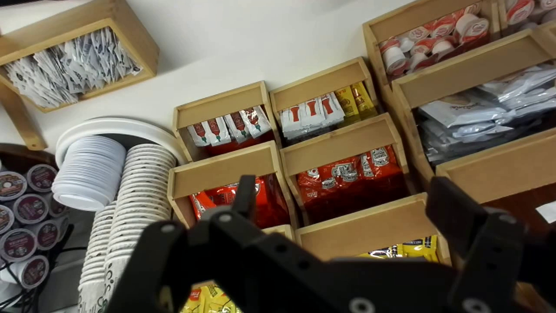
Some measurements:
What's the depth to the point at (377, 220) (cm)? 37.8 cm
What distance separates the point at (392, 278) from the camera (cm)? 8.8 cm
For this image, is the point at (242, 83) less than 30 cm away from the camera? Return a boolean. False
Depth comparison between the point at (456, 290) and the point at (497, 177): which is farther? The point at (497, 177)
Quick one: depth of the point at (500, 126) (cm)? 33.4 cm
